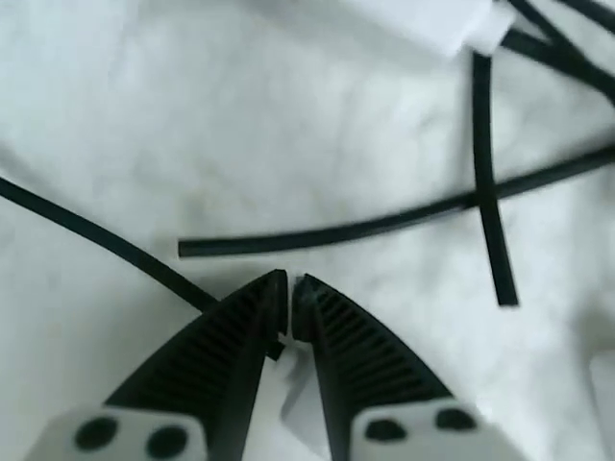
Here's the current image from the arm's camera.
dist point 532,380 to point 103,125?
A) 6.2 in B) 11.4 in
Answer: A
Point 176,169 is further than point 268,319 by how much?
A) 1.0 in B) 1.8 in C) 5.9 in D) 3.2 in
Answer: A
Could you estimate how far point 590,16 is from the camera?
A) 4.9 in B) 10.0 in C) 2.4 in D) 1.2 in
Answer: A
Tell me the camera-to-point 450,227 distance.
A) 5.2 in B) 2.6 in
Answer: A
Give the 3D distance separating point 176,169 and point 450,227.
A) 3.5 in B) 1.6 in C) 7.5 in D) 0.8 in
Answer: A
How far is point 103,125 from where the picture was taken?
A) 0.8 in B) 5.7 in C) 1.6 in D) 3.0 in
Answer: B
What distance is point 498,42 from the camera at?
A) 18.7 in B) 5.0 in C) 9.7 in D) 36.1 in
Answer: B
